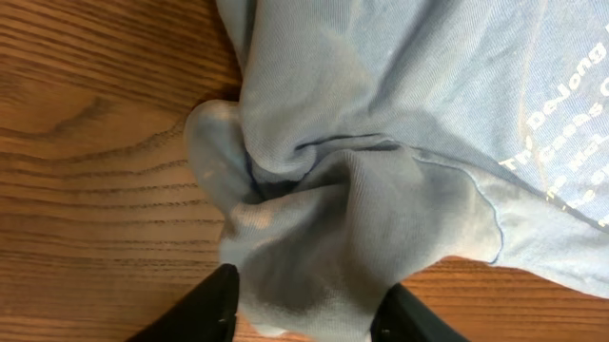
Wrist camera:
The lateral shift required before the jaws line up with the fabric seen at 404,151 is 0.045 m to the right.
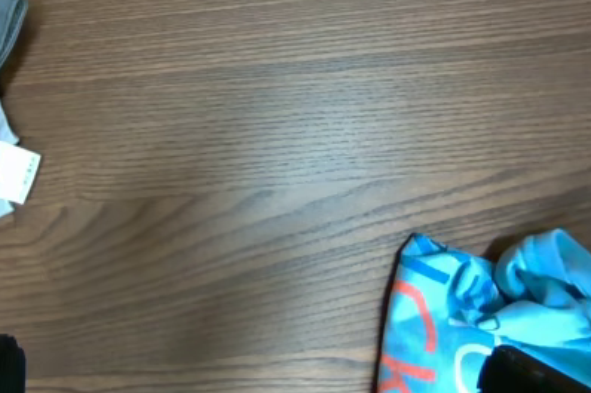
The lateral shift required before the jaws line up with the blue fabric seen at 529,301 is 0.176 m to the right.
